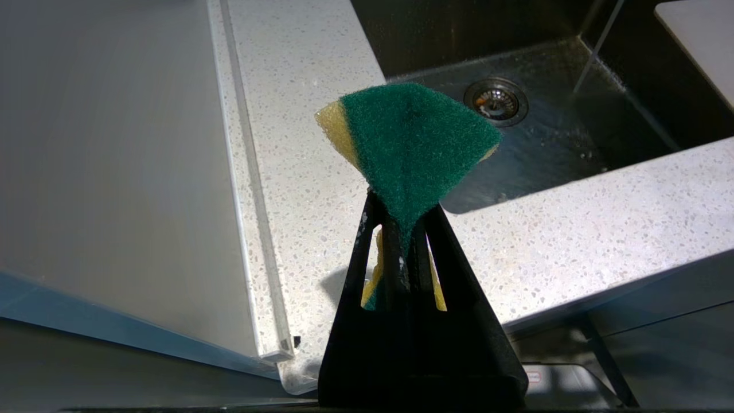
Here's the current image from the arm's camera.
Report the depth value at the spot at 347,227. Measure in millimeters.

251 mm

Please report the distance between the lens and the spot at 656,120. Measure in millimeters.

591 mm

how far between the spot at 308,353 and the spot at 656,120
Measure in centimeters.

66.2 cm

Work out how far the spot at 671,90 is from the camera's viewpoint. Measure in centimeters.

53.2 cm

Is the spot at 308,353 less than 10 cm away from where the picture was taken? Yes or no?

no

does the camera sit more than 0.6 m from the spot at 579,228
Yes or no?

no

